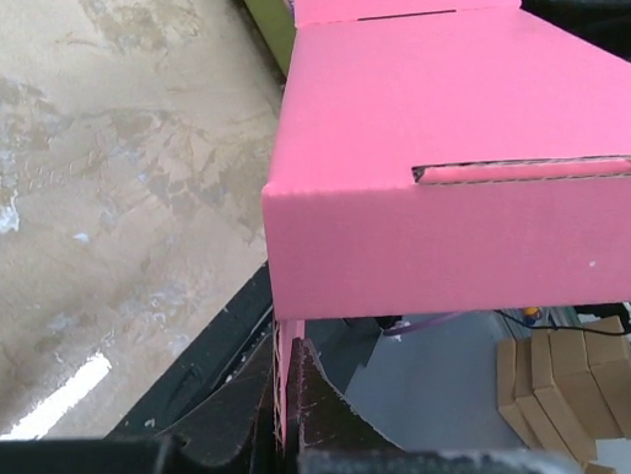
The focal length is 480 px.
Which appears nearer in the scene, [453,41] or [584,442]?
[453,41]

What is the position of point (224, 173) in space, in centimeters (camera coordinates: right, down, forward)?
(-8.6, -5.9, 45.5)

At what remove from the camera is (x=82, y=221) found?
12.81 inches

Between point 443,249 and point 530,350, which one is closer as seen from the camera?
point 443,249

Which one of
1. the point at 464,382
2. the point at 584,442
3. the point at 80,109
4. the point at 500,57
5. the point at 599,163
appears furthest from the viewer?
the point at 584,442

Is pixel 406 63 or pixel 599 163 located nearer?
pixel 599 163

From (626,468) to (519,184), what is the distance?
1655 millimetres

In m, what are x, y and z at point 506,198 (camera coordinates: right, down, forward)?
(0.030, -0.006, 0.075)

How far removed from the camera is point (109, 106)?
0.38m

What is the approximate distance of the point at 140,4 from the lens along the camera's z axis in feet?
1.44

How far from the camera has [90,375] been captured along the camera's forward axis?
0.29 m

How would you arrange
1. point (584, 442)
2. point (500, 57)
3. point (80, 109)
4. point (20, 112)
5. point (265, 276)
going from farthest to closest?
point (584, 442), point (265, 276), point (80, 109), point (20, 112), point (500, 57)

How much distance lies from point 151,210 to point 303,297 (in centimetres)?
31.9

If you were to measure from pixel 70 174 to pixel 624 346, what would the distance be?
73.4 centimetres

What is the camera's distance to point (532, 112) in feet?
0.30

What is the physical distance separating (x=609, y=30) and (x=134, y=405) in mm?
335

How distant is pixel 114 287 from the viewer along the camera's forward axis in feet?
1.08

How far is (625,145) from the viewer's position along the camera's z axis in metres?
0.08

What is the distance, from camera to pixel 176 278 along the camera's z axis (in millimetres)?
372

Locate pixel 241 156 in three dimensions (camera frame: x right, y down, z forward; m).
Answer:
(-0.074, -0.080, 0.484)

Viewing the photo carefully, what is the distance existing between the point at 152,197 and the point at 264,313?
0.14 m

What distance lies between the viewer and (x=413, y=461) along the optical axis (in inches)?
1.26

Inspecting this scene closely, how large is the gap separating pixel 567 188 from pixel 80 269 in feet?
1.02
